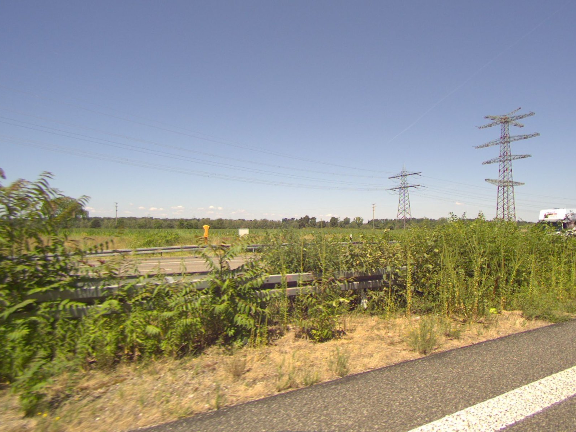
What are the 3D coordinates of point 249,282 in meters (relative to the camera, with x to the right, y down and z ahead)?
(-0.47, 0.78, 4.39)

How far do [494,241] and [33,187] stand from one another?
23.7 feet

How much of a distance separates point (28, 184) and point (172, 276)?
1754mm

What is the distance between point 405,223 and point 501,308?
2.50 meters

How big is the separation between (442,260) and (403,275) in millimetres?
974

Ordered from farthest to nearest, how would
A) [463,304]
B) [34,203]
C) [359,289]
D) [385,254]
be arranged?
1. [385,254]
2. [359,289]
3. [463,304]
4. [34,203]

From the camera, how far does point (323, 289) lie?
463 cm

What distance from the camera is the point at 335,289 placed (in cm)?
444

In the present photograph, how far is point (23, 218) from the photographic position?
3707 mm

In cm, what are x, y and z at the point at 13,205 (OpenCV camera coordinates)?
(-293, -11, 393)

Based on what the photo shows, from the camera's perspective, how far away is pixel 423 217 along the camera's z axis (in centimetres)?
754

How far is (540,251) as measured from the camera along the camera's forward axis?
723 cm

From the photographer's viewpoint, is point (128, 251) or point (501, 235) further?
point (501, 235)

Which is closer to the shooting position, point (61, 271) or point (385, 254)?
point (61, 271)

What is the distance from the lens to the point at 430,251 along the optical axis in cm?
637

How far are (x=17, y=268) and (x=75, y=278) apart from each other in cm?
54

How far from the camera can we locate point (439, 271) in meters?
5.33

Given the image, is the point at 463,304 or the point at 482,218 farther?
the point at 482,218

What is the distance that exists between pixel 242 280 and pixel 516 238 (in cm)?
552

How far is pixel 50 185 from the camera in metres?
3.67

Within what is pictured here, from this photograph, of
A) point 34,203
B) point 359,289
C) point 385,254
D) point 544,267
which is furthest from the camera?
point 544,267

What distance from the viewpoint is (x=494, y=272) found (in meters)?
5.65

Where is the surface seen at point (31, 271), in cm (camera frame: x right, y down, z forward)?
(-249, 52, 357)
